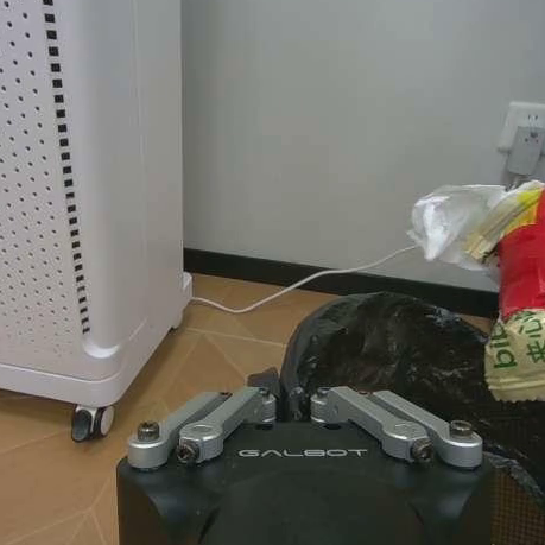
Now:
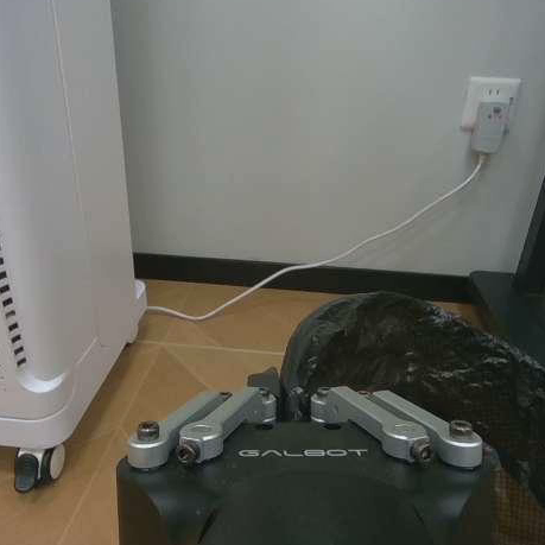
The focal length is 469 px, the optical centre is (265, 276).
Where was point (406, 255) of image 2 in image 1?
[437, 268]
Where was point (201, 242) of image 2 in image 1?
[244, 242]
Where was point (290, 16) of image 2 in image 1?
[340, 39]
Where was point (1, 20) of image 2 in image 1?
[96, 51]
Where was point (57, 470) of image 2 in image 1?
[106, 427]
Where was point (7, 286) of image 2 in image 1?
[81, 266]
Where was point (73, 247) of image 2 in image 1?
[134, 237]
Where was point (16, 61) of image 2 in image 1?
[104, 83]
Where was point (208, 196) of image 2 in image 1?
[254, 200]
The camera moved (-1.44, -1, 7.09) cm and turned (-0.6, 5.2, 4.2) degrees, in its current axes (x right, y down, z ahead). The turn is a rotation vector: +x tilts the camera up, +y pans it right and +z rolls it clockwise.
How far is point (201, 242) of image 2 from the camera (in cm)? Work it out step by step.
In image 1: (244, 242)
Lens distortion: small
Corrected for the turn = (244, 242) rotated by (0.6, -5.2, -4.2) degrees = (198, 240)
Disparity in x = 198 − 201 = -3 px, too small to triangulate
Depth ≈ 97.6 cm
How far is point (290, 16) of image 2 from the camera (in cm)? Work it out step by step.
In image 1: (340, 39)
Lens distortion: small
Corrected for the turn = (340, 39) rotated by (0.6, -5.2, -4.2) degrees = (280, 32)
Disparity in y = 32 − 16 = 16 px
Pixels from centre = 32 − 276 = -244 px
Depth = (focal length × move down − pixels from centre × move ahead) ÷ disparity = (469 × (-1) − (-244) × 7.09) ÷ 16 = (-469 − (-1729.96)) ÷ 16 = 1260.96 ÷ 16 = 78.8 cm
